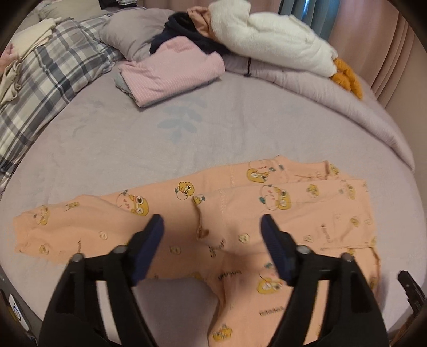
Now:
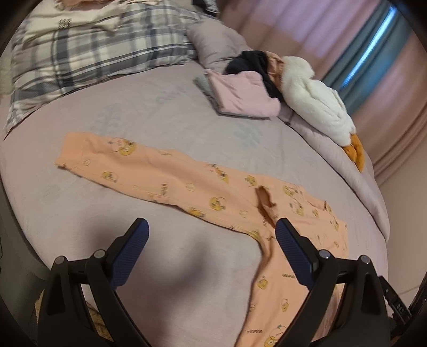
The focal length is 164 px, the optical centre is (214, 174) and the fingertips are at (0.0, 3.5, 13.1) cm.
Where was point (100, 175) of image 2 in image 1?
[38, 251]
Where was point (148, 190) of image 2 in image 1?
[70, 252]
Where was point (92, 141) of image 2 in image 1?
[26, 219]
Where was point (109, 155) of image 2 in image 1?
[39, 227]
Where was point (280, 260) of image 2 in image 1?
[252, 296]
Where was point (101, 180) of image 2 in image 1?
[41, 255]
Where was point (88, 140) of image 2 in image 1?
[24, 220]
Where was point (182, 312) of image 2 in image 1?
out of view
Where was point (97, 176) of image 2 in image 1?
[37, 253]
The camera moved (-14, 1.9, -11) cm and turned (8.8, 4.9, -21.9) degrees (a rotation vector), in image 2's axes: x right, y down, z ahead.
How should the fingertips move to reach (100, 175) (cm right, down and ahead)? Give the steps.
Match in image 1: (38, 251)
Lens distortion: too large to triangulate
Estimated depth: about 18.6 cm
Right of the camera: about -15.7 cm
Down from the camera: about 0.2 cm
From the fingertips = (right, down, depth) - fingertips = (-15.7, 0.2, 18.6) - (0.0, 3.5, 13.1) = (-15.7, -3.3, 5.5) cm
Between the fingers? no
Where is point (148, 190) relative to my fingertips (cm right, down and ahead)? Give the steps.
Match in image 1: (70, 252)
Lens distortion: too large to triangulate
Estimated depth: about 21.0 cm
Right of the camera: about -9.0 cm
Down from the camera: about 2.2 cm
From the fingertips = (right, down, depth) - fingertips = (-9.0, 2.2, 21.0) - (0.0, 3.5, 13.1) = (-9.0, -1.3, 7.9) cm
Between the fingers? no
